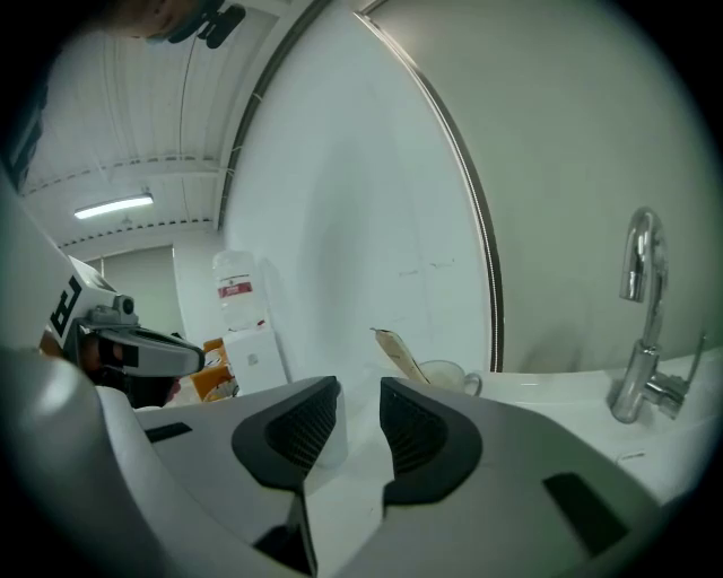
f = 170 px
Prompt: I want to know how far the cup at (x=451, y=376) is from the camera. Reply in plain English.
Response: The cup at (x=451, y=376) lies at roughly 219 mm from the camera.

Prompt: what is distance between the cup at (x=451, y=376) and pixel (x=373, y=330)
Reply in plain English.
Response: The 3D distance between the cup at (x=451, y=376) and pixel (x=373, y=330) comes to 216 mm.

Prompt: What's the z-distance of the tan toothbrush at (x=398, y=353) from the camera? Reply in plain English.
Response: The distance from the camera to the tan toothbrush at (x=398, y=353) is 191 mm.

